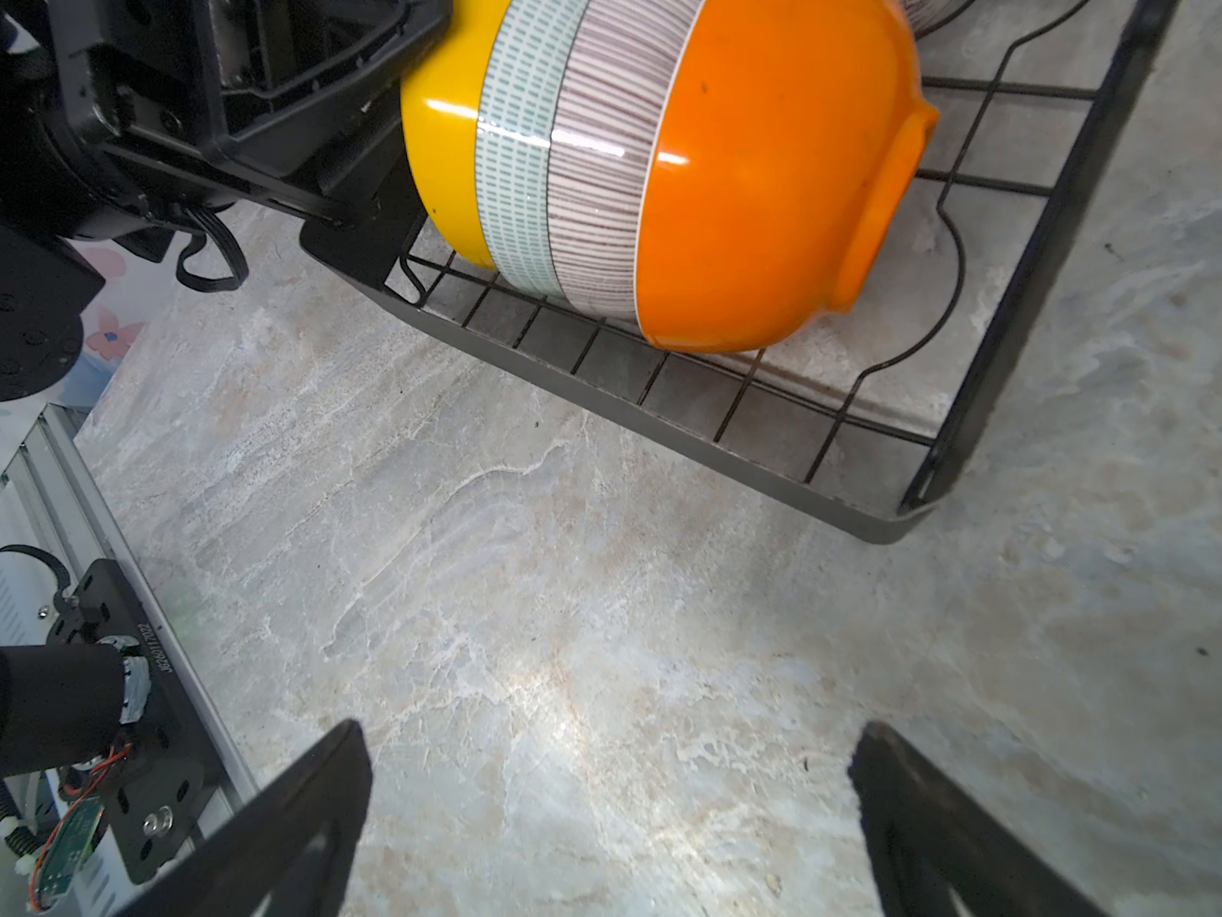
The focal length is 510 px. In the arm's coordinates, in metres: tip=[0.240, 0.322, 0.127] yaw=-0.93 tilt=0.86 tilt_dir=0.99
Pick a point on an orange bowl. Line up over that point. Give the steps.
Orange bowl: pixel (799, 122)
Spot straight below the gripper: (731, 698)
Offset right in the image ≈ 0.044 m
Offset up in the image ≈ 0.137 m
Image right, in the arm's axes = (cos(yaw), sin(yaw)) = (cos(-0.93), sin(-0.93)) = (0.598, -0.802)
Image up, in the arm's axes = (-sin(yaw), cos(yaw)) = (0.802, 0.598)
Move = offset right * image right + offset up * image up = 0.044 * (0.598, -0.802) + 0.137 * (0.802, 0.598) = (0.136, 0.047) m
New position = tip + move = (0.240, 0.322) + (0.136, 0.047) = (0.376, 0.369) m
Distance to move = sqrt(0.136^2 + 0.047^2) = 0.144 m
Lined up before the move (within 0.02 m)? 0.144 >= 0.02, so no
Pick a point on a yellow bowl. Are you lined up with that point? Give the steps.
Yellow bowl: pixel (443, 84)
Spot straight below the gripper: (731, 698)
Offset right in the image ≈ -0.056 m
Offset up in the image ≈ 0.171 m
Image right, in the arm's axes = (cos(yaw), sin(yaw)) = (cos(-0.93), sin(-0.93)) = (0.598, -0.802)
Image up, in the arm's axes = (-sin(yaw), cos(yaw)) = (0.802, 0.598)
Move = offset right * image right + offset up * image up = -0.056 * (0.598, -0.802) + 0.171 * (0.802, 0.598) = (0.104, 0.147) m
New position = tip + move = (0.240, 0.322) + (0.104, 0.147) = (0.344, 0.469) m
Distance to move = sqrt(0.104^2 + 0.147^2) = 0.180 m
Lined up (within 0.02 m)? 0.180 >= 0.02, so no
